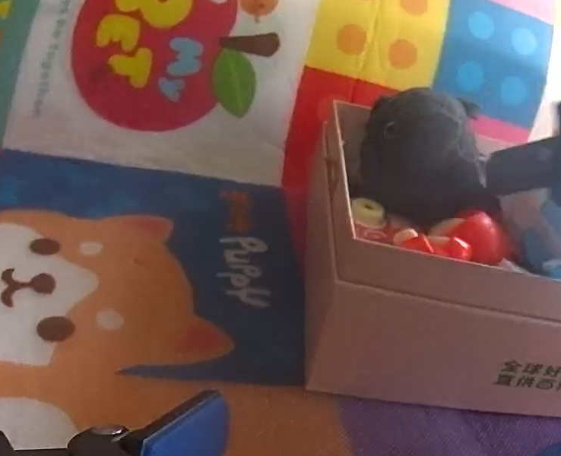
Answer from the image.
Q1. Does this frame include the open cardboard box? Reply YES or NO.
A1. YES

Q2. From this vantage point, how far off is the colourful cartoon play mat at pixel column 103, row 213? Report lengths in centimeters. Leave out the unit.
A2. 31.1

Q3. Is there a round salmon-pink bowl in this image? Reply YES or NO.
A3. NO

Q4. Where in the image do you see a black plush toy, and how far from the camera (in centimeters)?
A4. column 419, row 156, 29.2 cm

